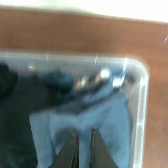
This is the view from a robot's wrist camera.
Counting only the direction the gripper points, the light blue cloth at pixel column 86, row 118 is ahead of the jaw tips by one hundred two millimetres.
The TCP must translate sideways to align with the light blue cloth at pixel column 86, row 118, by eleven millimetres to the right.
